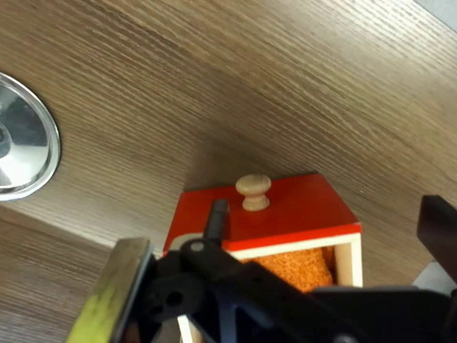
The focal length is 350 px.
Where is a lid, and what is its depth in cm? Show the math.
Position in the image: (10, 130)
Edges: (11, 77), (11, 199)
Apparent size = 199 - 77 = 122 px
Real size ≈ 9.2 cm
Depth = focal length * real size / apparent size = 350 * 9.2 / 122 = 26.4 cm
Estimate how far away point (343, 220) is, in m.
0.191
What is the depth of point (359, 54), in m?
0.254
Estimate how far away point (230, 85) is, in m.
0.254
